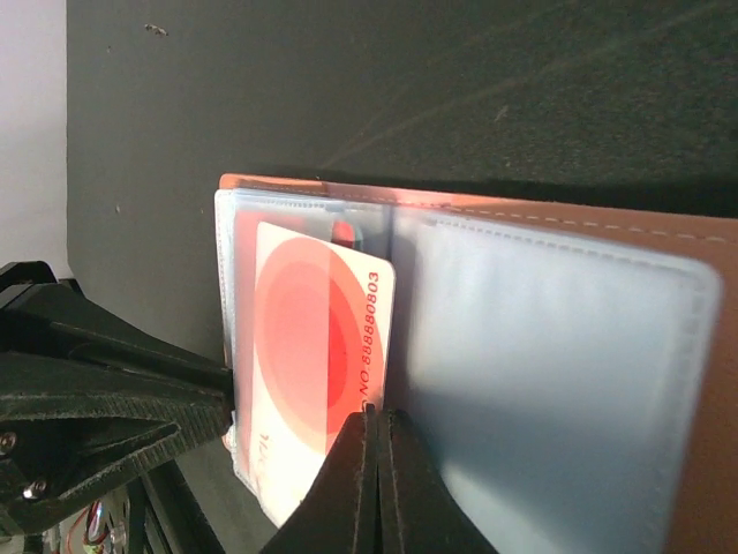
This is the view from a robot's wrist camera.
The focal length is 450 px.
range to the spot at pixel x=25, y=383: 128 mm
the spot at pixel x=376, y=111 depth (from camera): 107 mm
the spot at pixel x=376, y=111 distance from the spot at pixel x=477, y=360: 62 mm
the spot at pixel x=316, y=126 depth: 126 mm
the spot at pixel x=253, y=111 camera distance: 154 mm
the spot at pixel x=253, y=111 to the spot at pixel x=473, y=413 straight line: 123 mm
